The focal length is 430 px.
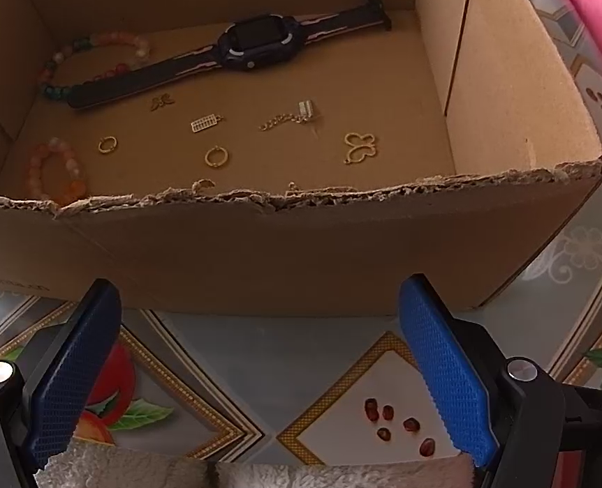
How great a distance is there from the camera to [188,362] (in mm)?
181

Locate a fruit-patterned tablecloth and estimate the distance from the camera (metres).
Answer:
(320, 373), 0.175 metres

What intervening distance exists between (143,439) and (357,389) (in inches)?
3.77

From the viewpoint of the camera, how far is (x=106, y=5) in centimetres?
25.2

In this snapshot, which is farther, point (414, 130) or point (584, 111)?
point (414, 130)

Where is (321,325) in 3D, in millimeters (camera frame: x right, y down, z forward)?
(9, 36, 183)

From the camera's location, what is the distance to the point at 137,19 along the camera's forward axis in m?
0.265

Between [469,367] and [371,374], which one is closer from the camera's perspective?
[469,367]

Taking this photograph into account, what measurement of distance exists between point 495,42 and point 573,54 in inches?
5.43

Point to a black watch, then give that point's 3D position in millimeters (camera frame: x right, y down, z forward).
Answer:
(251, 45), at (-29, -119, 238)

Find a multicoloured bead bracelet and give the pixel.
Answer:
(97, 59)

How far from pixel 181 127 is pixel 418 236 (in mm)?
176

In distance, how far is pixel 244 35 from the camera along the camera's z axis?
24.3 cm

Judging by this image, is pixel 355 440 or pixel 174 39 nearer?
pixel 355 440

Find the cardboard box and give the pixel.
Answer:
(223, 247)

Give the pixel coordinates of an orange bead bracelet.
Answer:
[59, 171]

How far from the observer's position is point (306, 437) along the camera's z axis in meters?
0.165

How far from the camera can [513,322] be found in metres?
0.170

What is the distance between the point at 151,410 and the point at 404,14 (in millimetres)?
279

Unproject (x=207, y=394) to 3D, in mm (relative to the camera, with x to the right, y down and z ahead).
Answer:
(-39, 66, 175)

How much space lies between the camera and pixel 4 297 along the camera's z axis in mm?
200

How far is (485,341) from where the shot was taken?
0.086 meters
